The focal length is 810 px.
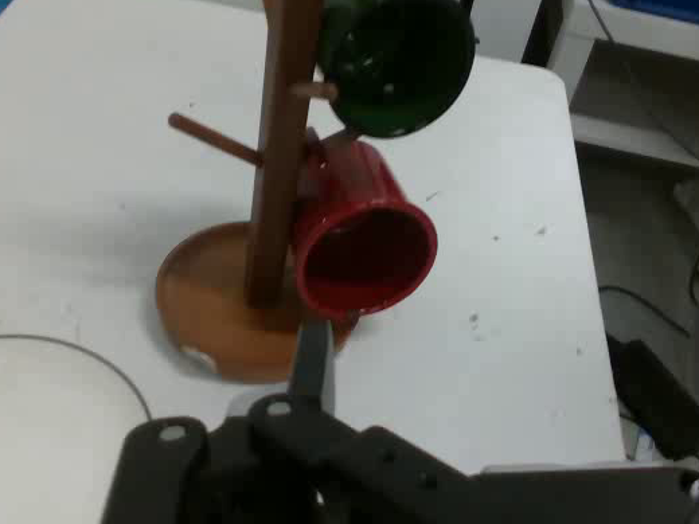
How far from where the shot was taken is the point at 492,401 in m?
0.57

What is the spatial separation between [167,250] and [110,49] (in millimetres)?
287

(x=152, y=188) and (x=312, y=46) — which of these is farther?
(x=152, y=188)

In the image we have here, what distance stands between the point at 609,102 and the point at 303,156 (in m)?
1.19

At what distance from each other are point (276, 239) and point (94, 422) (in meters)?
0.16

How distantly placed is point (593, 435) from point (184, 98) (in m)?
0.47

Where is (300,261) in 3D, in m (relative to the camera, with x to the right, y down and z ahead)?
(-0.032, 0.000, 0.523)

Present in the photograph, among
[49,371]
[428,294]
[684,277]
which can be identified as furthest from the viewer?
[684,277]

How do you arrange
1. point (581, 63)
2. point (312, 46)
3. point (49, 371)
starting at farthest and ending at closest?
point (581, 63) → point (49, 371) → point (312, 46)

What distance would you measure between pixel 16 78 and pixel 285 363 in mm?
407

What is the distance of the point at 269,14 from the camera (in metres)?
0.46

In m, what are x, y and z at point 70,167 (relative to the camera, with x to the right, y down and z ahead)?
(-0.230, -0.079, 0.682)

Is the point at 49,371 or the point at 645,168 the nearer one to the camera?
the point at 49,371

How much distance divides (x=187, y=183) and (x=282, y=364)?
21.6cm

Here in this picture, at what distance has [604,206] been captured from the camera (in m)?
1.68

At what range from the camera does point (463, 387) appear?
0.58 m

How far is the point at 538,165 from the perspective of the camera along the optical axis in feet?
2.59

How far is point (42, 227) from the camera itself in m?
0.63

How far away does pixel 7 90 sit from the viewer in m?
0.74

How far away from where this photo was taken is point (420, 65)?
1.539 ft

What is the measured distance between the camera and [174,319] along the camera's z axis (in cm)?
56.3

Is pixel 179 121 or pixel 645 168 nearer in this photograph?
pixel 179 121

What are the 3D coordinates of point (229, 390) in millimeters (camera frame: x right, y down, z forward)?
(-80, 86, 548)
